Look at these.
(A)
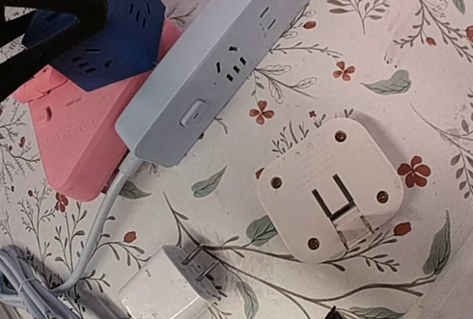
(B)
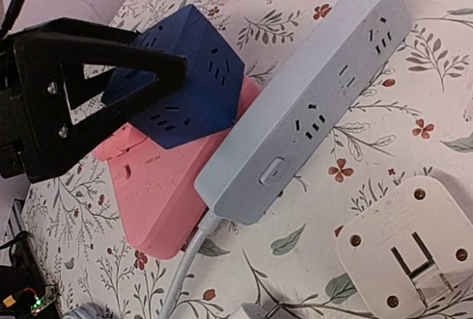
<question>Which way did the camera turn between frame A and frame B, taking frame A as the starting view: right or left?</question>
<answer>left</answer>
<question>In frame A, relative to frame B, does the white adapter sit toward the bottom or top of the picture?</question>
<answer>top</answer>
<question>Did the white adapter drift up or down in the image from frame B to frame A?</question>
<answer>up</answer>
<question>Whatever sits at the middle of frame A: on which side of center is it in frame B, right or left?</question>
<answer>right</answer>
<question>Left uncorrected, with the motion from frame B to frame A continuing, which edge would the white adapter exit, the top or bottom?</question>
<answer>top</answer>
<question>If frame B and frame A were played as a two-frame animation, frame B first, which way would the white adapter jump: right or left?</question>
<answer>left</answer>
